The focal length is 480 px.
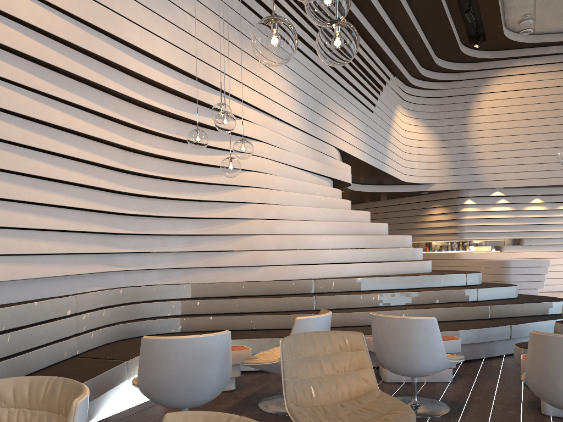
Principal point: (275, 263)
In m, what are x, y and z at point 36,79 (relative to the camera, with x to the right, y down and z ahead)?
(-1.57, -1.21, 3.18)

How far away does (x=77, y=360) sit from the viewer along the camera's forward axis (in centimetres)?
402

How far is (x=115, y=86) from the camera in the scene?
3774 mm

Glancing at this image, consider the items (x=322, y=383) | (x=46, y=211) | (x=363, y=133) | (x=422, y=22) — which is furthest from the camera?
(x=422, y=22)

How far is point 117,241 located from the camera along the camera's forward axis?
4.61 meters

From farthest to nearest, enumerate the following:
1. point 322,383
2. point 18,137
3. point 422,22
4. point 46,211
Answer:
point 422,22 → point 46,211 → point 18,137 → point 322,383

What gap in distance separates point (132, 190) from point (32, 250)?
1190 mm

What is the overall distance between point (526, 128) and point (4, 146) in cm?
1195

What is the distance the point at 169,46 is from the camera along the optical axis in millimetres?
4161

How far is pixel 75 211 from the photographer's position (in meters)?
3.89

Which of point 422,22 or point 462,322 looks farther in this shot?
point 422,22

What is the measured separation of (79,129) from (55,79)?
1.28 ft

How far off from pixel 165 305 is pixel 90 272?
1.10m

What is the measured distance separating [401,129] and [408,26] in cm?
261

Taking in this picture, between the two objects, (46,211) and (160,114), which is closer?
(46,211)

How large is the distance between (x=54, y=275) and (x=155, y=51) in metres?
2.00

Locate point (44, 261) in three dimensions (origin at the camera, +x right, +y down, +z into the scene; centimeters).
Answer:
(-175, -1, 368)

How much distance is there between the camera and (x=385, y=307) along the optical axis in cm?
574

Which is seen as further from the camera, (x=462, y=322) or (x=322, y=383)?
(x=462, y=322)

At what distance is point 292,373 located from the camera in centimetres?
272

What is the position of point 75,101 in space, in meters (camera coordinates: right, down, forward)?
(-1.45, -1.17, 3.49)

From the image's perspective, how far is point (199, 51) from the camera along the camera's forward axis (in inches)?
179

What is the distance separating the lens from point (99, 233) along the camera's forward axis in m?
4.57
